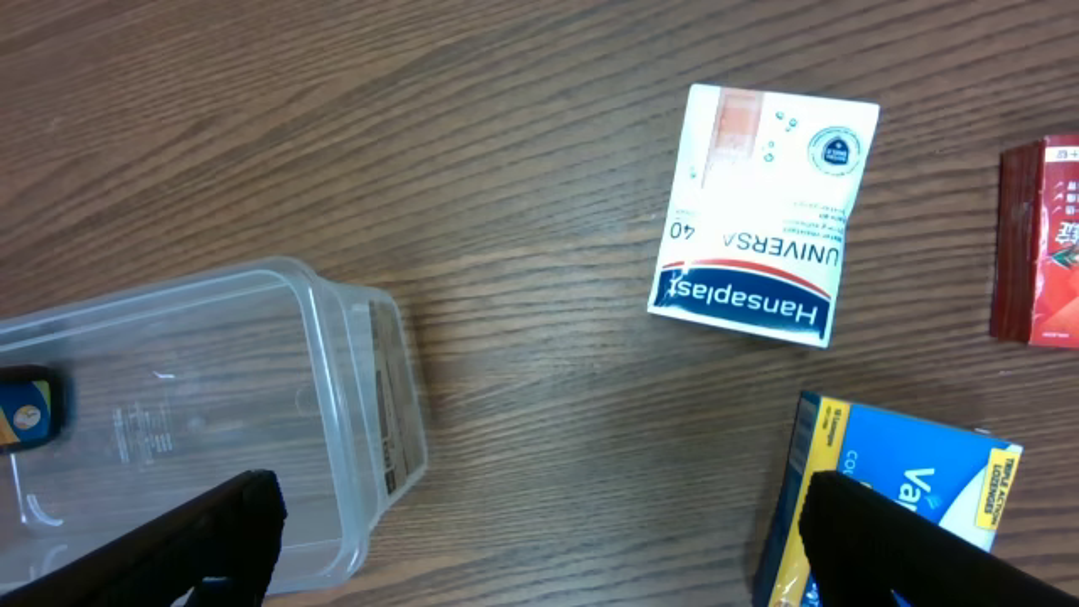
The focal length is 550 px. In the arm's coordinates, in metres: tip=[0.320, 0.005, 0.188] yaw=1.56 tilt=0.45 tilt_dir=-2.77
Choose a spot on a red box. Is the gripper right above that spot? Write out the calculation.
Red box: pixel (1036, 297)
Going straight down, the gripper lands at: (602, 361)
Offset right in the image ≈ 0.183 m
Offset up in the image ≈ 0.036 m
Image right, in the arm's axes = (cos(yaw), sin(yaw)) = (cos(1.56), sin(1.56)) = (0.011, 1.000)
Image up, in the arm's axes = (-sin(yaw), cos(yaw)) = (-1.000, 0.011)
Move = offset right · image right + offset up · image up = 0.183 · (0.011, 1.000) + 0.036 · (-1.000, 0.011) = (-0.034, 0.183) m
Goal = tip + move = (0.320, 0.005) + (-0.034, 0.183) = (0.286, 0.188) m
Length of the move = √((-0.034)² + 0.183²) = 0.186 m
Lined up (within 0.02 m)? 0.186 ≥ 0.02, so no
